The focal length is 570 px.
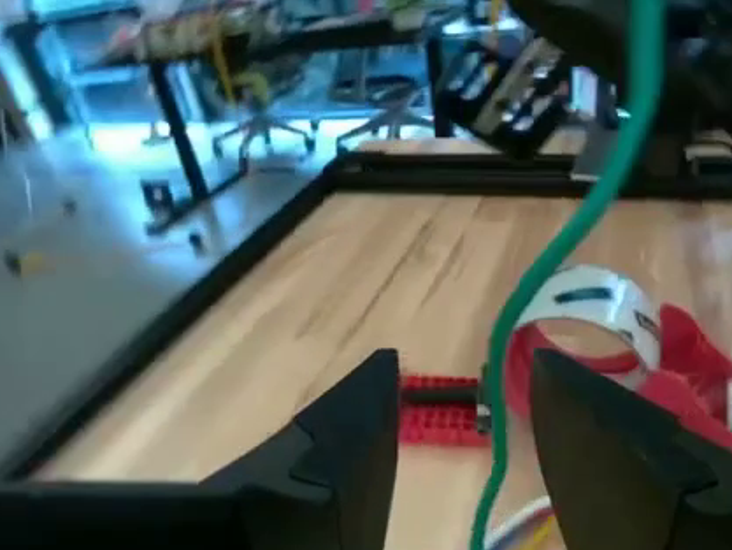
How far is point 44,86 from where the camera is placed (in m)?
4.283

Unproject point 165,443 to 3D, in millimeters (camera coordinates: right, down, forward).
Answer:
(-131, 111, 381)

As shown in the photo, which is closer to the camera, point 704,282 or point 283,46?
point 704,282

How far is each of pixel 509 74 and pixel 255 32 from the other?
2156 mm

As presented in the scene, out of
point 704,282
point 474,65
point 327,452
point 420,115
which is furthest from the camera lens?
point 420,115

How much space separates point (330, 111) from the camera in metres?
3.429

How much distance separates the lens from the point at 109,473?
368mm

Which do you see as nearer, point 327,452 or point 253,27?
point 327,452

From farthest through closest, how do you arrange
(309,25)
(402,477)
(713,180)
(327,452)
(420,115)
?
(420,115) > (309,25) > (713,180) > (402,477) > (327,452)

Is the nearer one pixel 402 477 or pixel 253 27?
pixel 402 477

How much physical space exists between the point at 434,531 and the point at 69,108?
16.120 ft

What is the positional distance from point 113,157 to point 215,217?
1.561 m

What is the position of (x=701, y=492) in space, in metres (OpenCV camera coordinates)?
(0.033, 0.021, 0.053)

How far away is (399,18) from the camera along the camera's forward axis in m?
1.810

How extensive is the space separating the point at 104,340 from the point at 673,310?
6.941 ft

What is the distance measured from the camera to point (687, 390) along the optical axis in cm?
25.7

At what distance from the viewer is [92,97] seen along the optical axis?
14.406 ft

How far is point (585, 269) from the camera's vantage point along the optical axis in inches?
11.92

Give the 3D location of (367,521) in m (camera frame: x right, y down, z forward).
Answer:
(0.000, 0.031, 0.071)

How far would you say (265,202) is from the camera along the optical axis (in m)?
2.964

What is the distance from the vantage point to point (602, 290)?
28.7 centimetres

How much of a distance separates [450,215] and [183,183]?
294.9cm

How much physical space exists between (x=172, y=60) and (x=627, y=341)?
234.1 centimetres
